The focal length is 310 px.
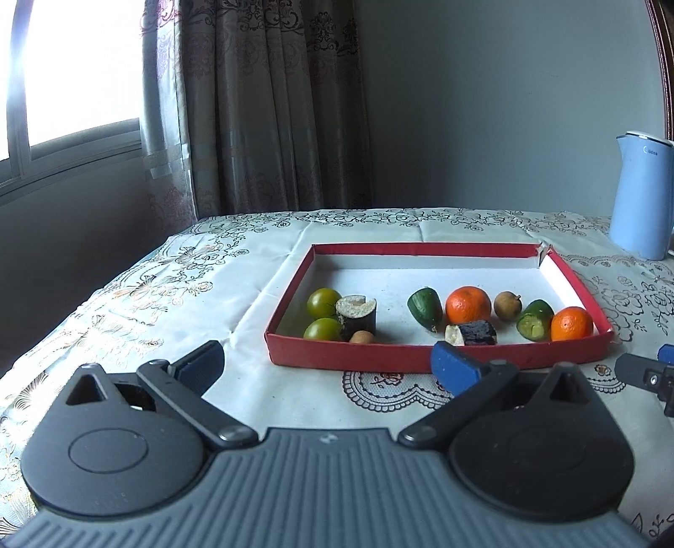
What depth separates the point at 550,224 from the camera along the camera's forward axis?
0.51 m

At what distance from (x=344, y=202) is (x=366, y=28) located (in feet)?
2.57

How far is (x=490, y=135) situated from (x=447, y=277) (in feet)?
2.95

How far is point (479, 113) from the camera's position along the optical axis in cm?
95.6

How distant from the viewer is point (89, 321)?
322 millimetres

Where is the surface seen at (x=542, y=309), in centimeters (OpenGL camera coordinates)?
(19.3, -3.8, -23.3)

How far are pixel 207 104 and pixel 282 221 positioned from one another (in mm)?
365

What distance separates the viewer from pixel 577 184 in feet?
2.67

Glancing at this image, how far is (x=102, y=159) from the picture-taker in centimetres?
62.3

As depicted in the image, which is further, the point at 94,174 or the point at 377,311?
the point at 94,174

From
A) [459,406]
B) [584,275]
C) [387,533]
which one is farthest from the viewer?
[584,275]

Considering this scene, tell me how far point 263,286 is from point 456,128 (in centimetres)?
101.7

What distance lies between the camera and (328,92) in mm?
1061

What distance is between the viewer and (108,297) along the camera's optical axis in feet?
1.22

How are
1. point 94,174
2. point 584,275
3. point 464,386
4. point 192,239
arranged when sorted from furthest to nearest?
point 94,174 → point 192,239 → point 584,275 → point 464,386

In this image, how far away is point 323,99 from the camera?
1.07m

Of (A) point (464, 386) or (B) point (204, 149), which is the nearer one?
(A) point (464, 386)

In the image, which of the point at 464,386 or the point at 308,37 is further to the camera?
the point at 308,37

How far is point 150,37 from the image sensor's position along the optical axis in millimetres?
547

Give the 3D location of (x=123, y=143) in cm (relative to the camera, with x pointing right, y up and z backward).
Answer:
(-54.3, 32.8, -65.6)

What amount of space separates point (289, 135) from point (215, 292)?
2.181ft

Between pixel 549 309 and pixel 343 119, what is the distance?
3.681 feet

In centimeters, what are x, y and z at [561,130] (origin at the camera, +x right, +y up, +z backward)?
(80.5, 47.0, -78.5)
